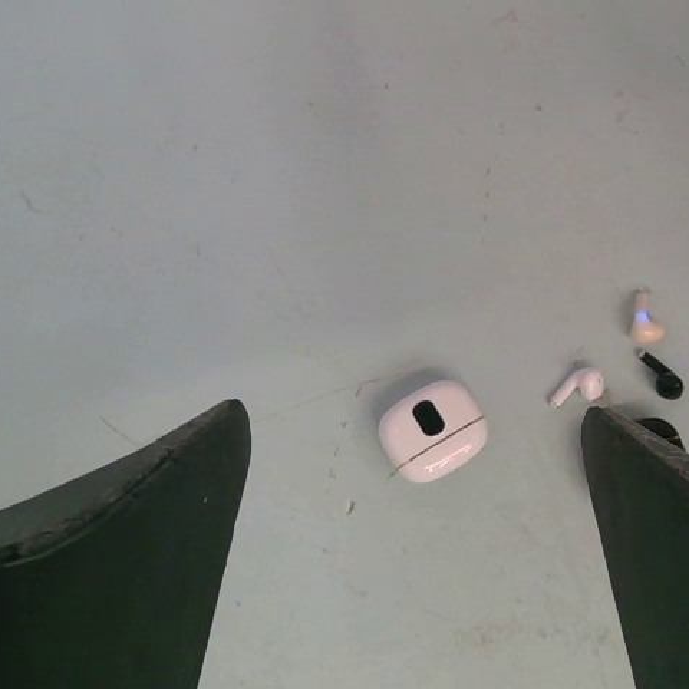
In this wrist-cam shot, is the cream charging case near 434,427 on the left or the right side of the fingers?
Right
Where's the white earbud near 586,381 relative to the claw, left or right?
Right
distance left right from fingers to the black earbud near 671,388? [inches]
6 inches right
